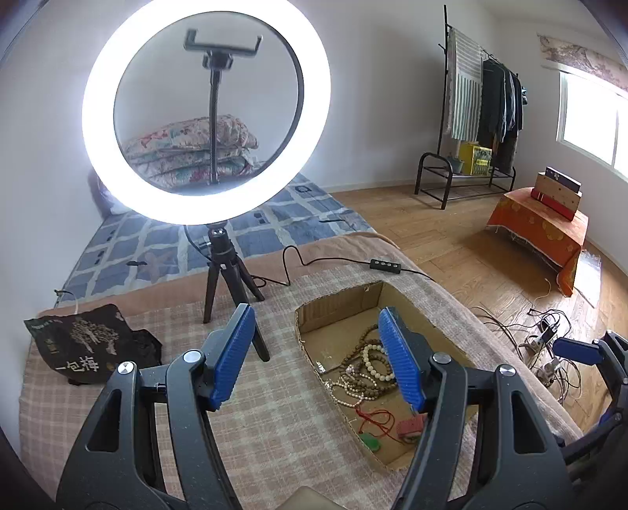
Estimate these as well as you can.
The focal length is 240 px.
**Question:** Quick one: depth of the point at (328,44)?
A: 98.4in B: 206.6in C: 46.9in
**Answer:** C

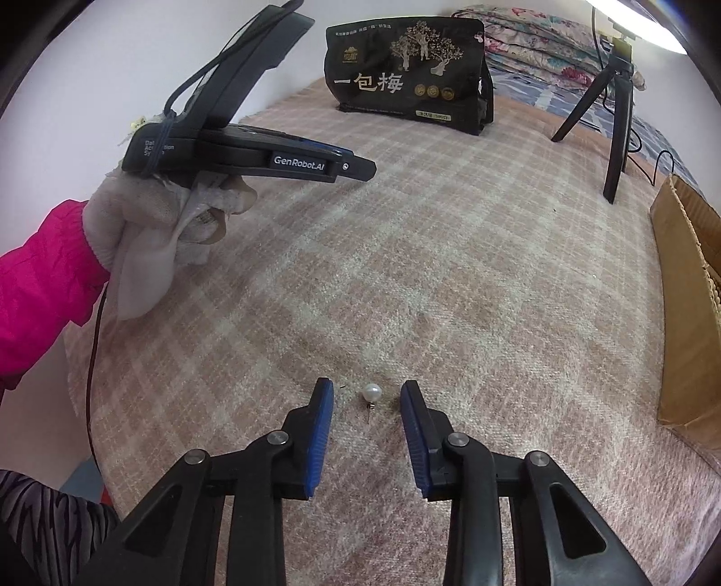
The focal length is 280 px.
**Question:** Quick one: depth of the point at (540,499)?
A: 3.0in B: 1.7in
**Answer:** B

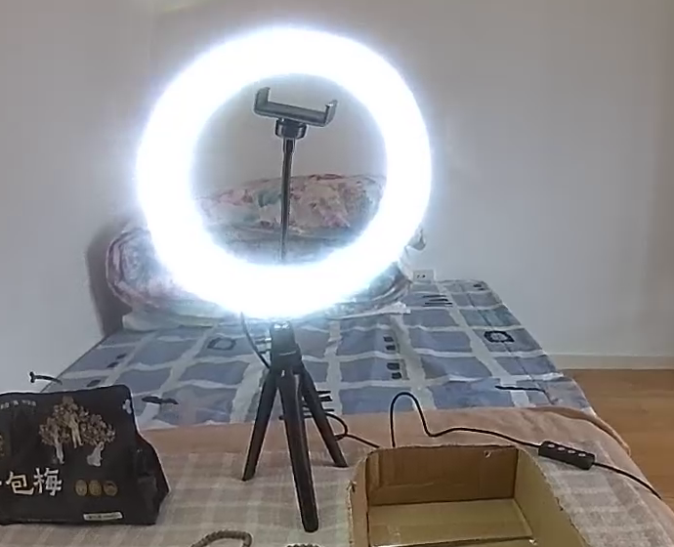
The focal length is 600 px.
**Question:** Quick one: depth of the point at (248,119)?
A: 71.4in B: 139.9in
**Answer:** A

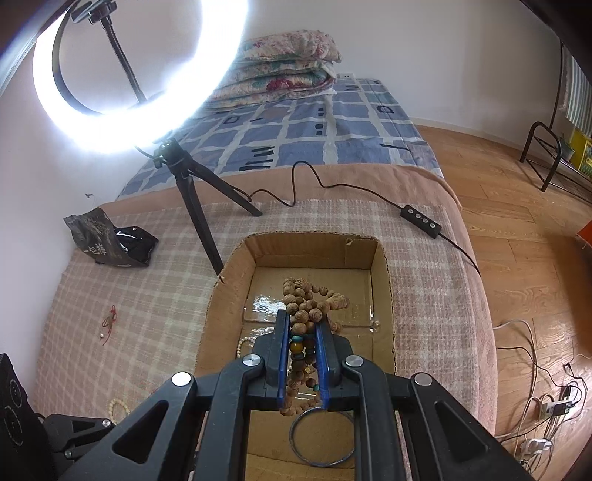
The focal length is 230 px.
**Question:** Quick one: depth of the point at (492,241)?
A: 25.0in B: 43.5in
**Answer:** A

